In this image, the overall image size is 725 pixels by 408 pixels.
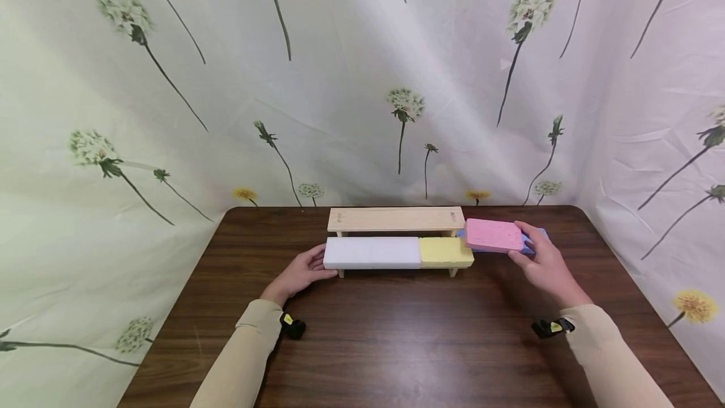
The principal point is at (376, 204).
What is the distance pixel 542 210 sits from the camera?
771mm

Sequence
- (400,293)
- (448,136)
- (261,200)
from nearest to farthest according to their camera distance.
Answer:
1. (448,136)
2. (400,293)
3. (261,200)

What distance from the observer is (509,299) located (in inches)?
22.53

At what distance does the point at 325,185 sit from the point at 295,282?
0.914ft

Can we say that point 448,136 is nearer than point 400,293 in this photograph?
Yes

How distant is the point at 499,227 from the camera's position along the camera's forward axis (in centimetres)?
54.5

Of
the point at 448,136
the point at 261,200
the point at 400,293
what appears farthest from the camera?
the point at 261,200

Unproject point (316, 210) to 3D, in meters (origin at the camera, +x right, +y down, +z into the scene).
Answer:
(-0.168, 0.020, 0.759)

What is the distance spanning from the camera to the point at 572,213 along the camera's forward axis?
749 mm

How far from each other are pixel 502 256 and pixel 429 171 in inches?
11.24

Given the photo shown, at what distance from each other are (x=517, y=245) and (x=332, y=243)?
0.369 metres

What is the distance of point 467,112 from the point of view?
50.7 centimetres

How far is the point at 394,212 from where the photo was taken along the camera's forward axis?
0.613 meters

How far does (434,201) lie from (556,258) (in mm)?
337

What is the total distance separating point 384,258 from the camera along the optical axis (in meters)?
0.565

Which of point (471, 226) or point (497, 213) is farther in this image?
point (497, 213)

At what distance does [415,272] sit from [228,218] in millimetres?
528

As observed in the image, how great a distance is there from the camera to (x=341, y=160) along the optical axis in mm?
627

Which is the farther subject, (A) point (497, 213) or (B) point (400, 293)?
(A) point (497, 213)

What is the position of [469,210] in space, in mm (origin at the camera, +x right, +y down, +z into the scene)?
(286, 22, 832)

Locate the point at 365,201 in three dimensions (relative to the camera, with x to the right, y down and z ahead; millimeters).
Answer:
(-31, -7, 760)

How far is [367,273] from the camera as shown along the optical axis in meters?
0.616

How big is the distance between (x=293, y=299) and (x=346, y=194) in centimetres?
31.4
